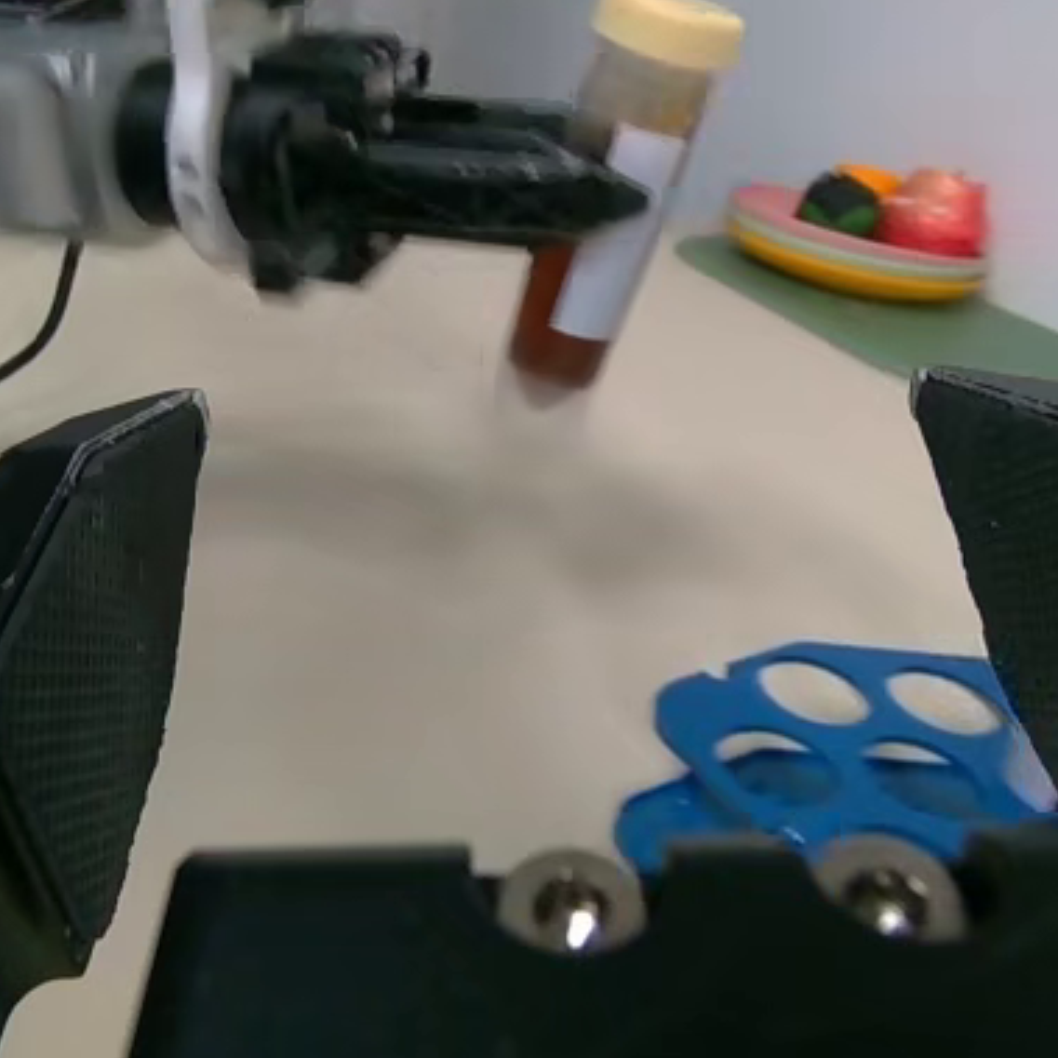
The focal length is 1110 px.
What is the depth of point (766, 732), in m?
0.30
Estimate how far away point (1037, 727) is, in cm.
8.4
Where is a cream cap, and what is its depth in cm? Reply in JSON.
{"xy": [654, 20], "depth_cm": 29.6}
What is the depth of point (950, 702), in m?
0.32
